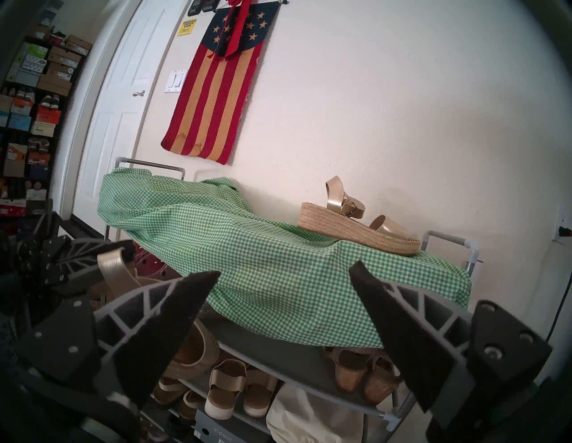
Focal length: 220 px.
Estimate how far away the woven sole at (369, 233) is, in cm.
44.0
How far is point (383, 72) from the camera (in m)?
0.61
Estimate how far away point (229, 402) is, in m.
0.42
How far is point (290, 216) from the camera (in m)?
0.71
